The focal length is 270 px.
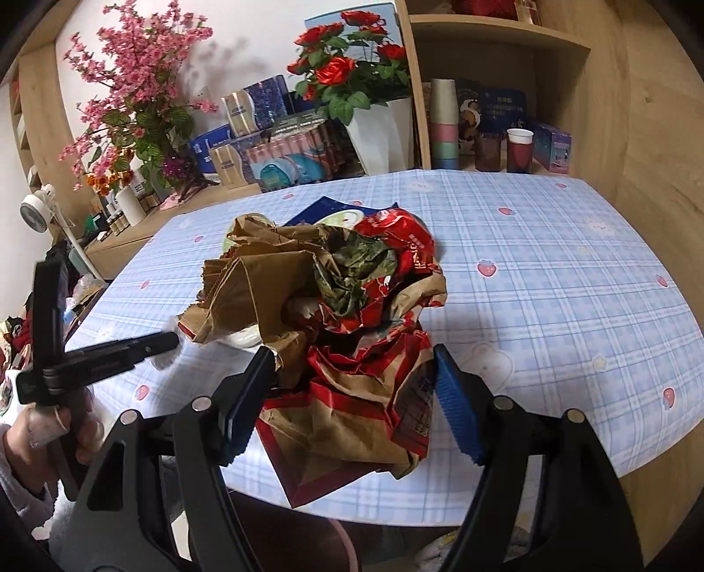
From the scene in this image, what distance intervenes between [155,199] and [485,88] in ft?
4.929

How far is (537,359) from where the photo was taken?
0.203 meters

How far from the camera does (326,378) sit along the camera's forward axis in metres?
0.118

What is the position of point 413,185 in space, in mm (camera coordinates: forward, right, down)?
(508, 122, -193)

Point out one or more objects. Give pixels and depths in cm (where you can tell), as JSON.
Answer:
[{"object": "big crumpled brown-and-red paper bag", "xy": [325, 281], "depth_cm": 14.2}, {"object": "wooden shelf", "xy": [506, 31]}]

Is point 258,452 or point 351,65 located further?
point 351,65

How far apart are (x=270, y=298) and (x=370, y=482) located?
0.156 meters

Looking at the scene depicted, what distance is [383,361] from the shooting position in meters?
0.119

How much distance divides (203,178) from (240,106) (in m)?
0.436

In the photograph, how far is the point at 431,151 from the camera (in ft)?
1.822

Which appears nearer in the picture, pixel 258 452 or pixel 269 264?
pixel 269 264

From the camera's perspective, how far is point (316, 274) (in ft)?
0.479

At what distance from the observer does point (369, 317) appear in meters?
0.133

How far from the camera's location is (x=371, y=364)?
12.1cm

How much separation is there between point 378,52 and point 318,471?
0.679m

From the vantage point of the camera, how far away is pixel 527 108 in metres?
0.605

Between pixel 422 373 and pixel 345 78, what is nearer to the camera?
pixel 422 373

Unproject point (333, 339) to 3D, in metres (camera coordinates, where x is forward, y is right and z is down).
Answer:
(0.140, -0.010, 0.030)
